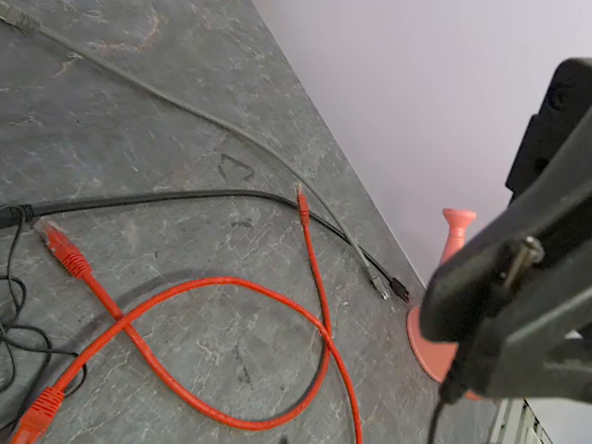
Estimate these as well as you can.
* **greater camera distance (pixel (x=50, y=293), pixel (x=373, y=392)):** pixel (x=373, y=392)
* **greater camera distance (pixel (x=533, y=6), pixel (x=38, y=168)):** pixel (x=533, y=6)
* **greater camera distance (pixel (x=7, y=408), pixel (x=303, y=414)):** pixel (x=303, y=414)
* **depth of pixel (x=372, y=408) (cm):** 49
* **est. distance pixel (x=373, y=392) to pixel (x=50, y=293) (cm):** 31
